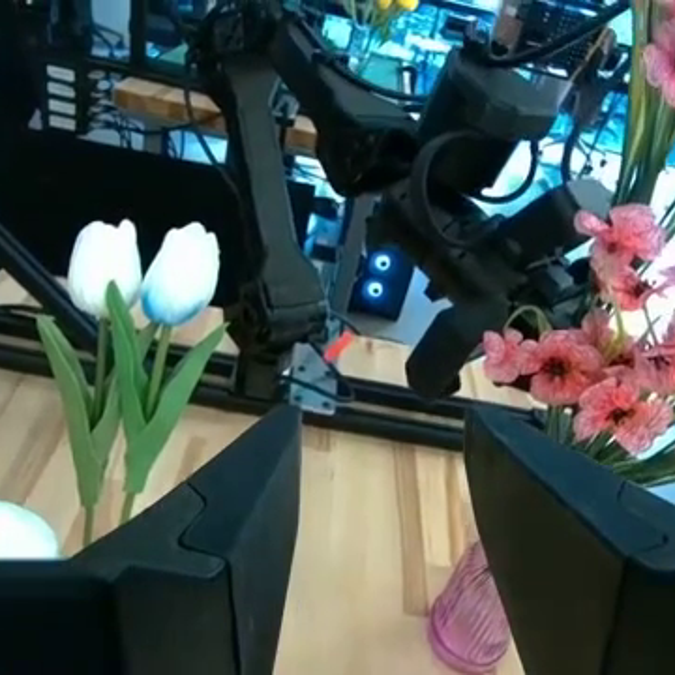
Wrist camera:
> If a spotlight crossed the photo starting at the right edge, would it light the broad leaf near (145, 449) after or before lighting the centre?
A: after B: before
A: after
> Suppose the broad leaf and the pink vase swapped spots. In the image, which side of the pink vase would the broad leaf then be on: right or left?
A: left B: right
B: right
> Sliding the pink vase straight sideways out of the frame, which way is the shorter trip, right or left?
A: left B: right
B: right
